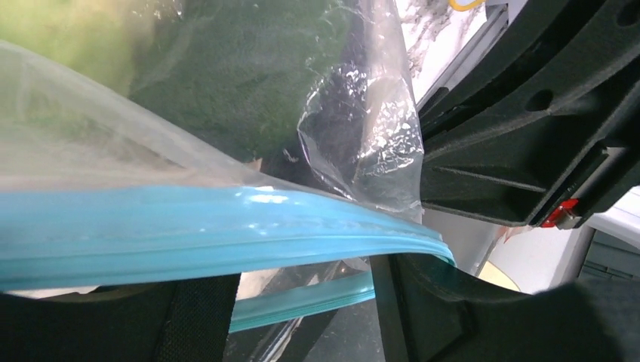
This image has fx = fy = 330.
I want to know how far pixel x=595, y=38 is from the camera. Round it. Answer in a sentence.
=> I'd estimate 11 cm.
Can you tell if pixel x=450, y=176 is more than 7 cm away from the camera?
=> yes
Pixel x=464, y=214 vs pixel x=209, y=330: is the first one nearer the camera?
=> no
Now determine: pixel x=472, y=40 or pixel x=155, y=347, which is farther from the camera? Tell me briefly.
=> Looks like pixel x=472, y=40.
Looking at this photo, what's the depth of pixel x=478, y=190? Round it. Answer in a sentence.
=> Pixel x=478, y=190 sits about 16 cm away.
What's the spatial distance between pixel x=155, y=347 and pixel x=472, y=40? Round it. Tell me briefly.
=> 56 cm
